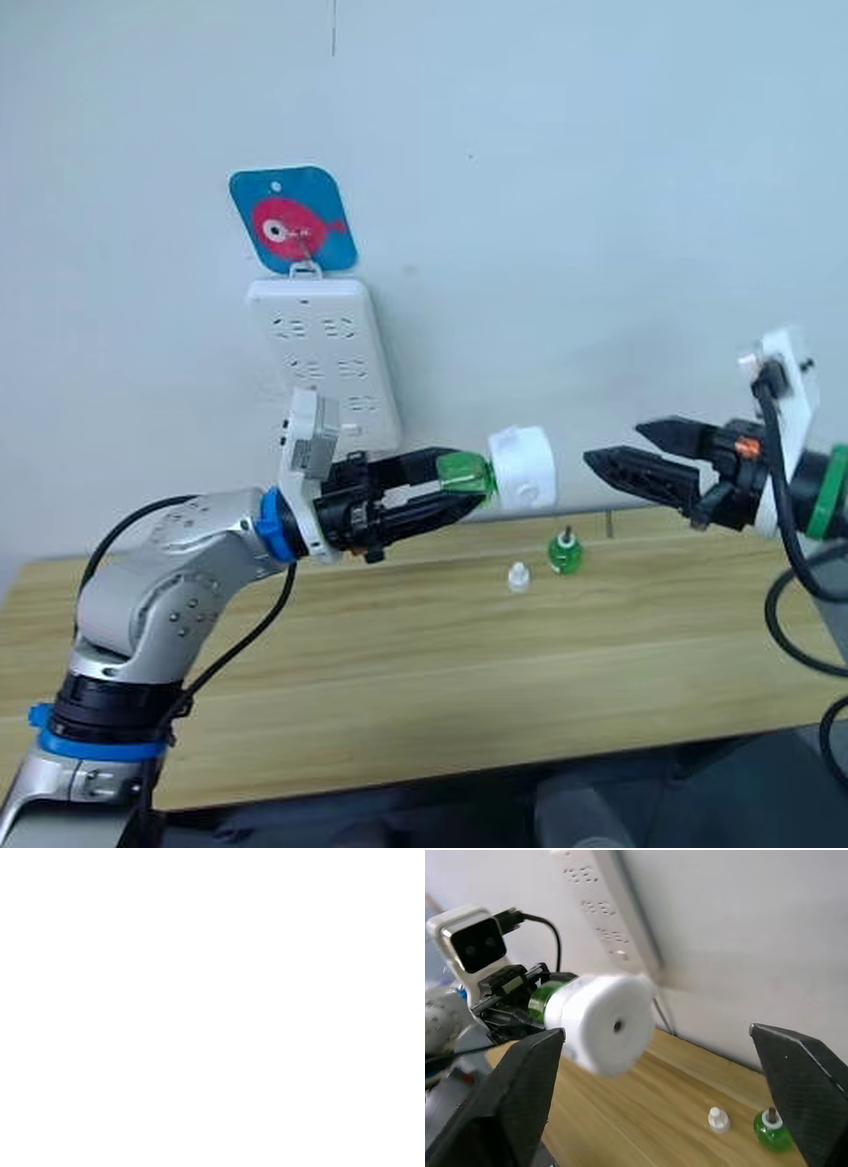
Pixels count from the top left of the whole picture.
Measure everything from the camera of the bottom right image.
How far away does the heater @ x=607, y=1022 sit from the point where this was shot? Round it. Spell it out.
six inches
Estimate the heater @ x=607, y=1022's real width, not how big it looks in the image. Round it. Spell it out.
three inches
